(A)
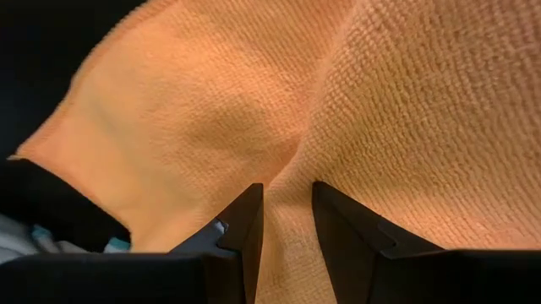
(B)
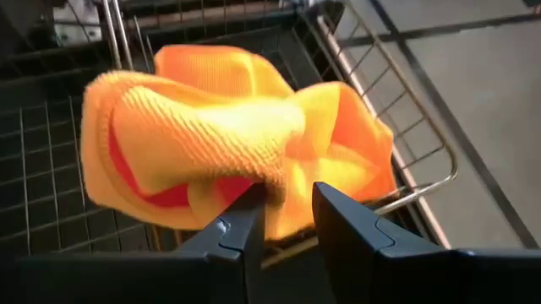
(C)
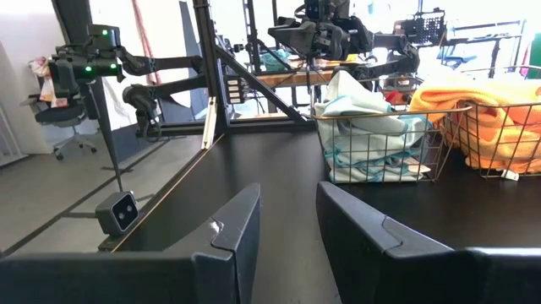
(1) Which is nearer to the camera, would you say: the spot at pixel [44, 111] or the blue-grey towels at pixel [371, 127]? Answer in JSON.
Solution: {"answer": "blue-grey towels at pixel [371, 127]"}
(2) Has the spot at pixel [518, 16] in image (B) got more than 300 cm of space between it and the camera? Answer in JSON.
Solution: {"answer": false}
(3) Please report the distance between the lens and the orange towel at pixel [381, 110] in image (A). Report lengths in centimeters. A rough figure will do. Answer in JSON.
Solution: {"answer_cm": 9}
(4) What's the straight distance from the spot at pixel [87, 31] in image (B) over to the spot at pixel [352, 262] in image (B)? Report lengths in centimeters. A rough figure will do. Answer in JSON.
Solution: {"answer_cm": 40}
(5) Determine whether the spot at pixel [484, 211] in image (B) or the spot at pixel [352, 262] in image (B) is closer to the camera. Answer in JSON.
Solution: {"answer": "spot at pixel [352, 262] in image (B)"}
